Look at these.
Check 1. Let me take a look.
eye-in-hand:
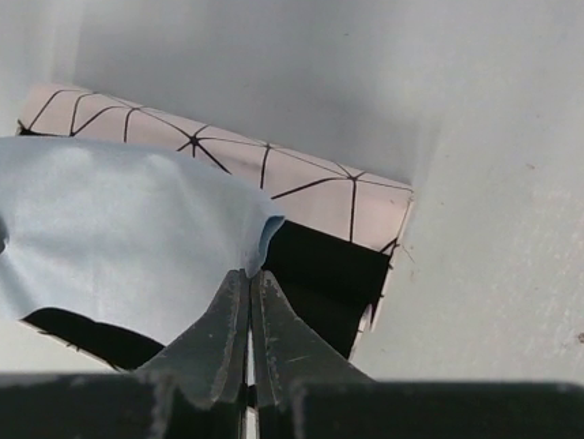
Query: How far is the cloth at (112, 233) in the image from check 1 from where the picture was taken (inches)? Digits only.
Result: 6.7
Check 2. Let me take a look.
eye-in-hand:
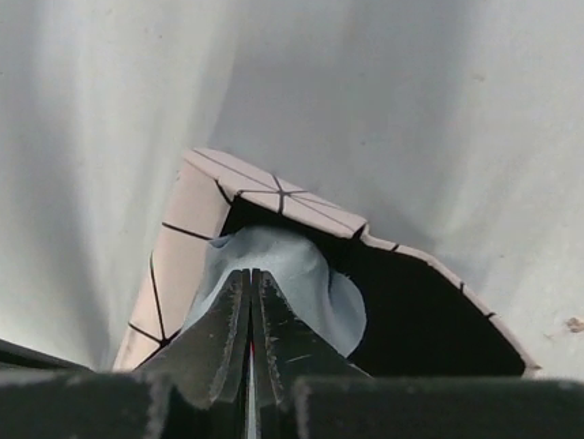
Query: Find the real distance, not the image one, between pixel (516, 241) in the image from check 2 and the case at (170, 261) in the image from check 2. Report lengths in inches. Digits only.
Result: 3.6
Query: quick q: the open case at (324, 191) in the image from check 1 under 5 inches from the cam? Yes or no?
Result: no
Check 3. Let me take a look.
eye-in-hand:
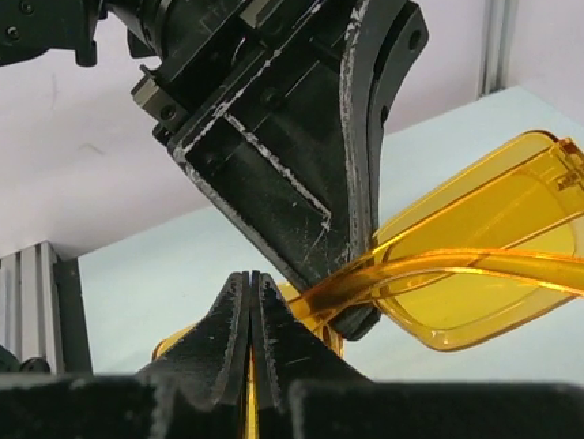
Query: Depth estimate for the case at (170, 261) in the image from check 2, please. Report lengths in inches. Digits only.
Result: 5.6
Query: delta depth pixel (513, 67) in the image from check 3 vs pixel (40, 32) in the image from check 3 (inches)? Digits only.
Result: 23.2
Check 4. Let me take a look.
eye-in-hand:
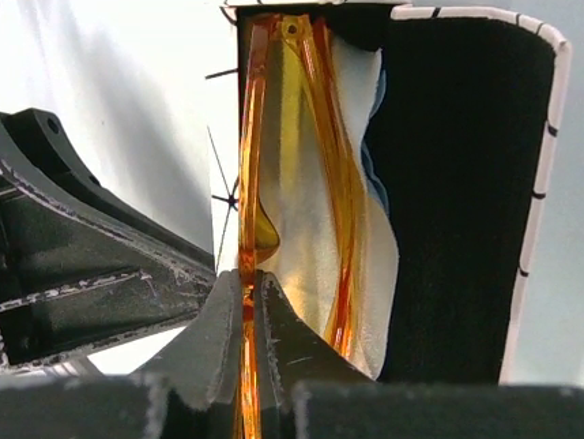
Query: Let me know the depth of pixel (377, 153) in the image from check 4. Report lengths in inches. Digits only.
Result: 5.5
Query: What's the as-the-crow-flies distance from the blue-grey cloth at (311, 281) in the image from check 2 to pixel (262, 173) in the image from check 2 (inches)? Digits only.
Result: 1.4
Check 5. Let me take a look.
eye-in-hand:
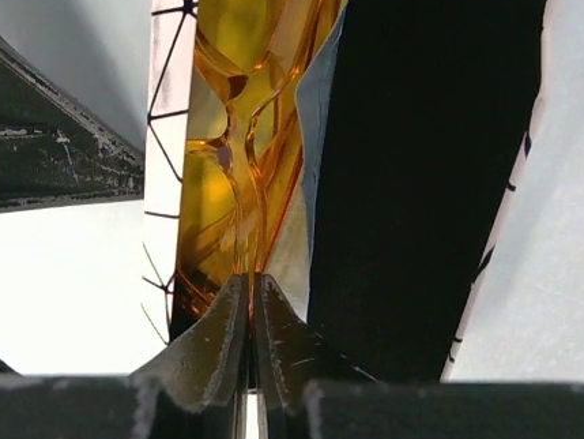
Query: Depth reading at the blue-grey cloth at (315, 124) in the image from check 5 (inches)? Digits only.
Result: 6.1
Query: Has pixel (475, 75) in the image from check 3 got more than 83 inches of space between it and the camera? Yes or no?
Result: no
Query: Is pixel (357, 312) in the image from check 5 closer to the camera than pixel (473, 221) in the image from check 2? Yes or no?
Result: no
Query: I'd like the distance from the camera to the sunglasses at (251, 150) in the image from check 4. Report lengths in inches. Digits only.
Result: 5.6
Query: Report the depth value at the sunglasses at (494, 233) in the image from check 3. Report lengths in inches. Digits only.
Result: 5.8
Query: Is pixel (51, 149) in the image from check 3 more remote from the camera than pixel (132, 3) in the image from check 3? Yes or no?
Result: yes
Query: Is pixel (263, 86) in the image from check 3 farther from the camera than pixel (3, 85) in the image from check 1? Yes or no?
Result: no
